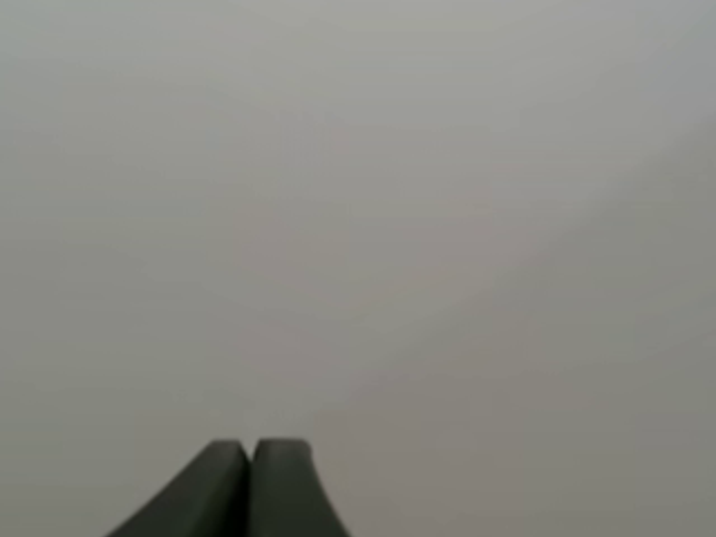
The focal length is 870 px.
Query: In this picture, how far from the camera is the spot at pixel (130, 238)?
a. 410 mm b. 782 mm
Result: a
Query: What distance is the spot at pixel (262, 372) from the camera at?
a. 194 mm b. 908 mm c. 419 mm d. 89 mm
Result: c
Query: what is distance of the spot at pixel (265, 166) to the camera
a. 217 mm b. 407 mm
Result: b
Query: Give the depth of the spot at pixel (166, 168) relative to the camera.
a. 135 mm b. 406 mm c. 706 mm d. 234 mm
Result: b
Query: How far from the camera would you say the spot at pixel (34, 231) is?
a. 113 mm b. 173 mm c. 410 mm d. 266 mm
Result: c
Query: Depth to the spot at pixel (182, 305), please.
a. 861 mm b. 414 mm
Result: b
